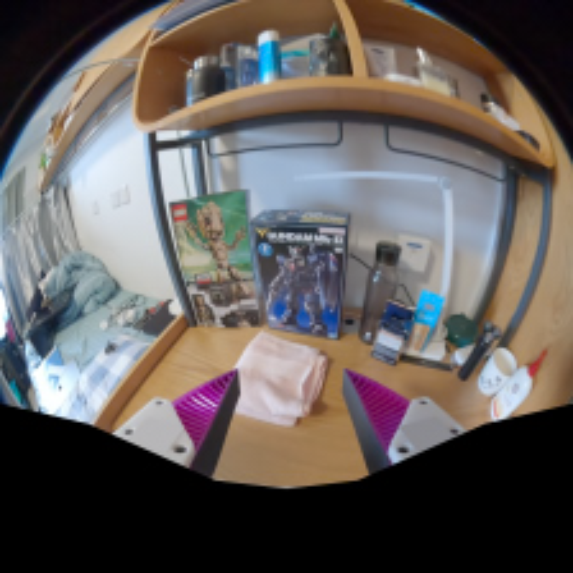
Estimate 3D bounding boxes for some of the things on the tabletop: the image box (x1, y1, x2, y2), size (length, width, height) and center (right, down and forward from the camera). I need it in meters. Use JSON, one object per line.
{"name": "pink folded cloth", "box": [235, 333, 327, 427], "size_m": [0.192, 0.179, 0.056], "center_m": [-0.020, 0.193, 0.443]}

